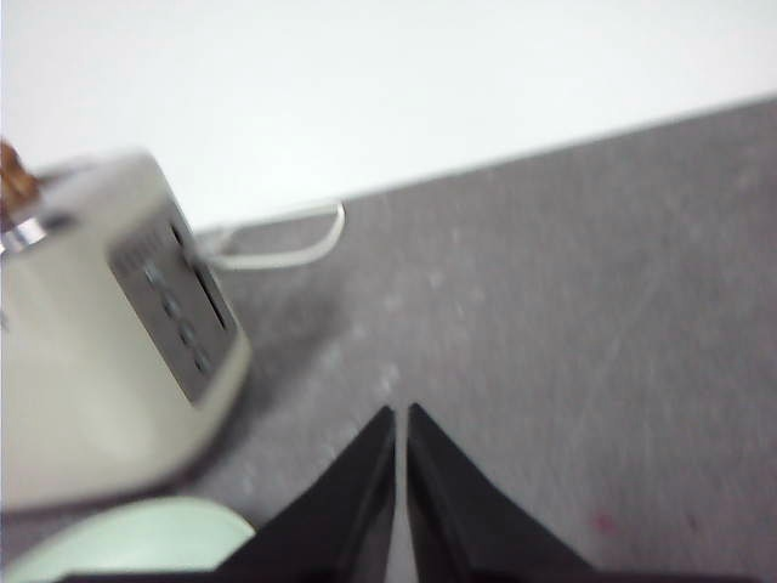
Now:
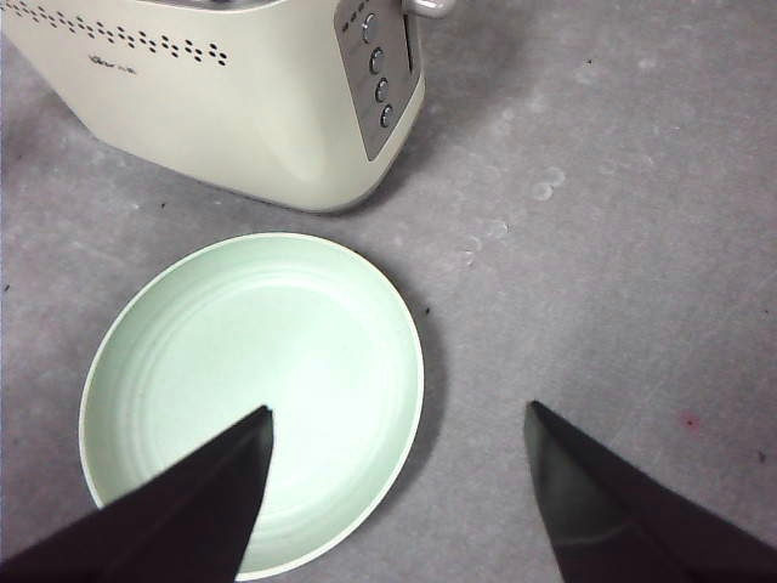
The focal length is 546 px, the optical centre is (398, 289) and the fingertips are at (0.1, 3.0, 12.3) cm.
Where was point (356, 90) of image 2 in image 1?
[154, 331]
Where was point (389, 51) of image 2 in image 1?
[186, 302]
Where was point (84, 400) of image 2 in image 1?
out of view
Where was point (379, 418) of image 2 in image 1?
out of view
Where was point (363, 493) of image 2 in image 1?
out of view
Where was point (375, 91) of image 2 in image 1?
[180, 335]
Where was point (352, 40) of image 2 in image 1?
[136, 285]
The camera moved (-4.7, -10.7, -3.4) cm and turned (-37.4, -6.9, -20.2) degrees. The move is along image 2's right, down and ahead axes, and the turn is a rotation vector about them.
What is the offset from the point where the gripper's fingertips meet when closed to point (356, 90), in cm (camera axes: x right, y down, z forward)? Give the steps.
Same point in image 1: (154, 331)
Lens distortion: small
With the camera's turn undone = (154, 331) rotated by (37.4, 6.9, 20.2) degrees = (255, -152)
Disparity in y = -152 - 90 = -242 px
Pixels from centre = -152 - 289 = -441 px
Depth = (focal length * move down - pixels from centre * move ahead) / disparity = (546 * (-10.7) - (-441) * (-3.4)) / (-242) = (-5842.2 - 1499.4) / (-242) = -7341.6 / (-242) = 30.3 cm
Right of the camera = (x - centre x) * depth / focal length = (356 - 398) * 30.3 / 546 = -2.3 cm
Down from the camera = (y - centre y) * depth / focal length = (90 - 289) * 30.3 / 546 = -11.0 cm
Offset = (right, down, depth) - fingertips = (-2.3, -11.0, 30.3) - (0.1, 3.0, 12.3) = (-2.4, -14.0, 18.0) cm
Would the fingertips close on that exact spot? no
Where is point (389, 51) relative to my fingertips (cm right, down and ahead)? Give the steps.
Same point in image 1: (186, 302)
Lens distortion: small
With the camera's turn undone = (186, 302) rotated by (37.4, 6.9, 20.2) degrees = (296, -182)
Disparity in y = -182 - 51 = -233 px
Pixels from centre = -182 - 289 = -471 px
Depth = (focal length * move down - pixels from centre * move ahead) / disparity = (546 * (-10.7) - (-471) * (-3.4)) / (-233) = (-5842.2 - 1601.4) / (-233) = -7443.6 / (-233) = 31.9 cm
Right of the camera = (x - centre x) * depth / focal length = (389 - 398) * 31.9 / 546 = -0.5 cm
Down from the camera = (y - centre y) * depth / focal length = (51 - 289) * 31.9 / 546 = -13.9 cm
Offset = (right, down, depth) - fingertips = (-0.5, -13.9, 31.9) - (0.1, 3.0, 12.3) = (-0.6, -16.9, 19.6) cm
Would the fingertips close on that exact spot? no
